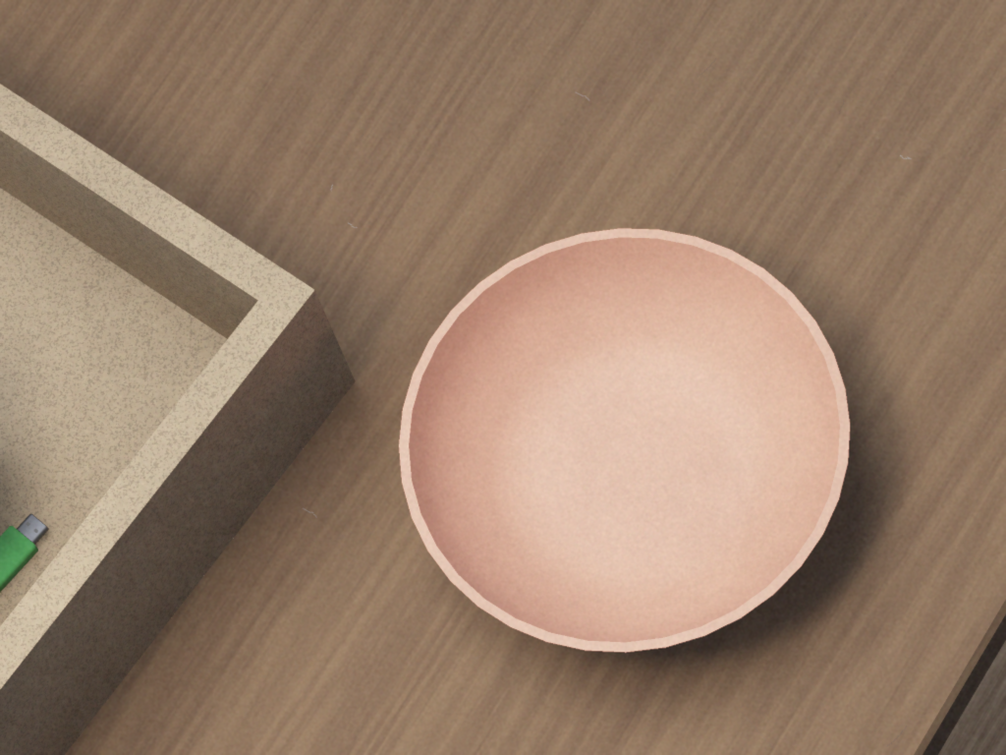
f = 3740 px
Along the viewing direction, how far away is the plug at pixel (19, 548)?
117.8 cm
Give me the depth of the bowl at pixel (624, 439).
117.0 cm
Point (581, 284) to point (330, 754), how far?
16.6 cm
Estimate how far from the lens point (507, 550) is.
115.4 cm
